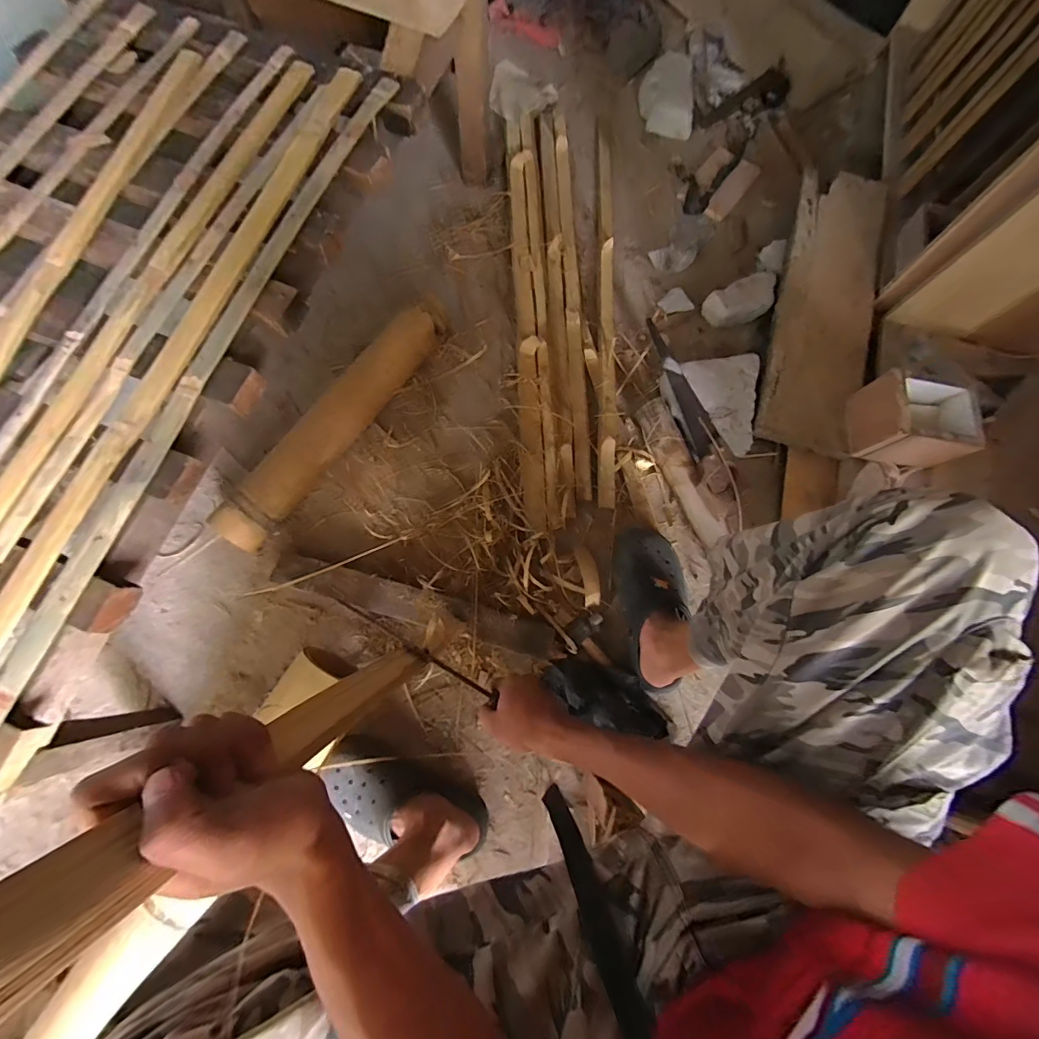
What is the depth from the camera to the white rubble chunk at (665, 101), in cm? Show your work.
Edges: (670, 50), (670, 139)
Real size parallel to the image plane ~ 22.2 cm
Apparent size = 139 - 50 = 89 px
Focal length ~ 440 px
Distance from the camera = focal length * real size / apparent size = 440 * 22.2 / 89 = 109.8 cm
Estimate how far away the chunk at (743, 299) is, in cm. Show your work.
Edges: (701, 316), (776, 281)
Real size parallel to the image plane ~ 17.9 cm
Apparent size = sqrt((776 - 701)**2 + (316 - 281)**2) = 83 px
Distance from the camera = focal length * real size / apparent size = 440 * 17.9 / 83 = 94.9 cm
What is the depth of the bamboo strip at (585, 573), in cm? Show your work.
Edges: (582, 546), (595, 607)
Real size parallel to the image plane ~ 11.2 cm
Apparent size = sqrt((595 - 582)**2 + (607 - 546)**2) = 62 px
Distance from the camera = focal length * real size / apparent size = 440 * 11.2 / 62 = 79.5 cm
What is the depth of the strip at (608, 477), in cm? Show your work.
Edges: (608, 436), (606, 508)
Real size parallel to the image plane ~ 14.0 cm
Apparent size = sqrt((608 - 606)**2 + (508 - 436)**2) = 72 px
Distance from the camera = focal length * real size / apparent size = 440 * 14.0 / 72 = 85.6 cm
